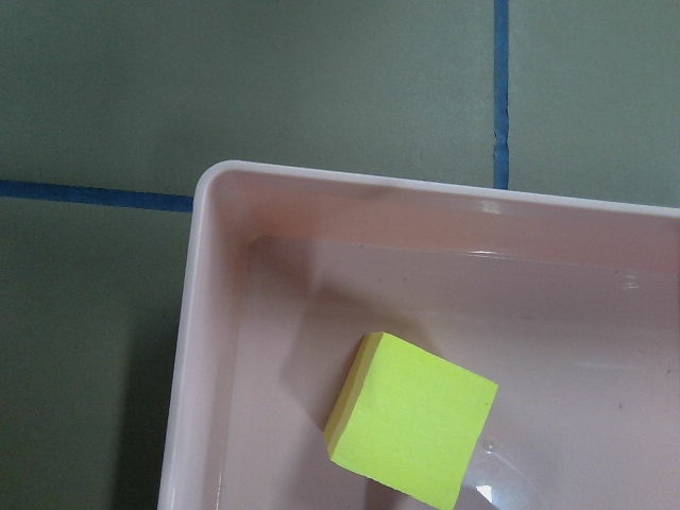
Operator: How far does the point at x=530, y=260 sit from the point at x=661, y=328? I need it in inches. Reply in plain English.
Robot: The vector from the point at x=661, y=328 to the point at x=530, y=260 has a length of 3.7 inches.
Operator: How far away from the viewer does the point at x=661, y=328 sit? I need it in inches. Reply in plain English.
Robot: The range from the camera to the point at x=661, y=328 is 12.3 inches.
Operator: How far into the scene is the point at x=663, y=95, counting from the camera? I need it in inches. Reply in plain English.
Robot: Measured from the camera, the point at x=663, y=95 is 13.3 inches away.
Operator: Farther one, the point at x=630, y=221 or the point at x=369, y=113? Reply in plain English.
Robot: Between the point at x=369, y=113 and the point at x=630, y=221, the one that lies farther from the camera is the point at x=369, y=113.
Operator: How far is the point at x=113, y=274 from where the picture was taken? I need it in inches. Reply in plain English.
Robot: From the look of it, the point at x=113, y=274 is 11.3 inches from the camera.
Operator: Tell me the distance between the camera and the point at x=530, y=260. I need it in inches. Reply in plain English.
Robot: The distance from the camera to the point at x=530, y=260 comes out to 12.2 inches.
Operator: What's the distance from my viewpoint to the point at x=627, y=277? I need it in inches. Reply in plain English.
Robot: The picture puts the point at x=627, y=277 at a depth of 12.4 inches.
